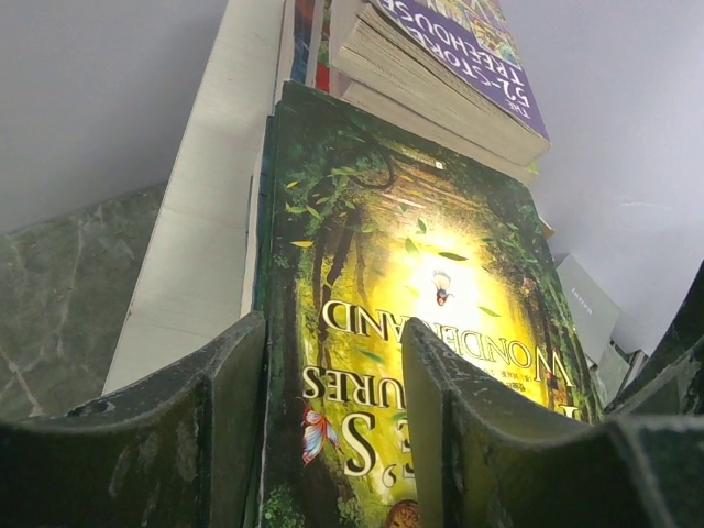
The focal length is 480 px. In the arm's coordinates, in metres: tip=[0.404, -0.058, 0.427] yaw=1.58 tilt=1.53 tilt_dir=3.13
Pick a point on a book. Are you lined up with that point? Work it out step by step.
Book: pixel (406, 237)
Where the gripper would land if it went straight down: (333, 325)
Error right in the image: about 0.030 m
Error up in the image: about 0.049 m
Image right, in the arm's axes = (cos(yaw), sin(yaw)) = (cos(1.58), sin(1.58)) = (-0.009, 1.000)
Image up, in the arm's axes = (-sin(yaw), cos(yaw)) = (-1.000, -0.009)
Move = error right * image right + error up * image up = 0.030 * (-0.009, 1.000) + 0.049 * (-1.000, -0.009) = (-0.049, 0.030) m
New position = tip + move = (0.404, -0.058) + (-0.049, 0.030) = (0.355, -0.028) m
Length of the move = sqrt((-0.049)^2 + 0.030^2) = 0.057 m
Lined up (within 0.02 m)? 0.057 >= 0.02, so no
